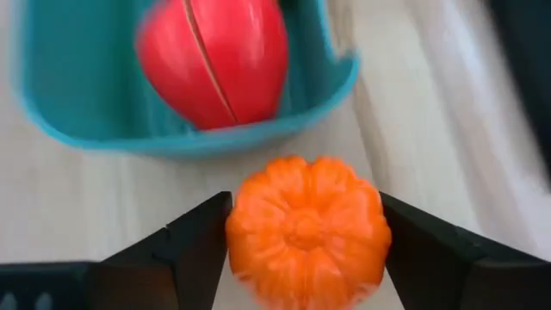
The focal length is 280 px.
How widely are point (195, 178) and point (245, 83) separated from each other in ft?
0.194

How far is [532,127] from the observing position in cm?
14.6

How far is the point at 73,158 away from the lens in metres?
0.133

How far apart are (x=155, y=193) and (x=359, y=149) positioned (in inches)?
3.99

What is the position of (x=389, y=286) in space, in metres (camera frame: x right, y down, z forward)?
(0.051, 0.058, 0.126)

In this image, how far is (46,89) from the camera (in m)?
0.087

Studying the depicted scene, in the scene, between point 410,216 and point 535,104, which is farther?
point 535,104

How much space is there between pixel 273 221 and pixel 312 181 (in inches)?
0.66

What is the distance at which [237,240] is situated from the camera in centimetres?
7.7

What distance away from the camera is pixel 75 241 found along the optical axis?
124 millimetres

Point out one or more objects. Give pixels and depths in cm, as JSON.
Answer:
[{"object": "orange ribbed round produce", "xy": [306, 228], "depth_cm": 7.6}]

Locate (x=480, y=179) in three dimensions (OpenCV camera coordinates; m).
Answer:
(0.102, 0.011, 0.139)

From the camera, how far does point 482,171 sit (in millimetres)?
140

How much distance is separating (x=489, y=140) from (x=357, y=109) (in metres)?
0.071

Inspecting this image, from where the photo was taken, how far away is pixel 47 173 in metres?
0.131

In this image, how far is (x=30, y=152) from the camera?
0.132 meters

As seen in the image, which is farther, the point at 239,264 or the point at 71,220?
the point at 71,220

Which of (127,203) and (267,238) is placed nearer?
(267,238)
